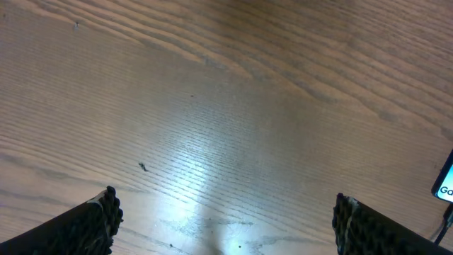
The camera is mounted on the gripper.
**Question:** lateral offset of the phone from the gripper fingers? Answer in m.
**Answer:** 0.272 to the right

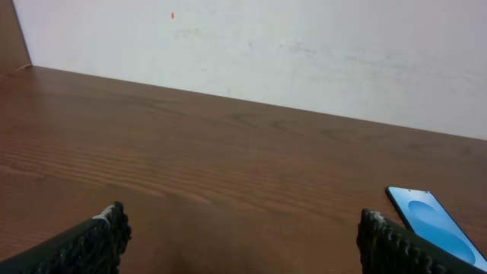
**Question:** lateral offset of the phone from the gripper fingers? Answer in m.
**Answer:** 0.252 to the right

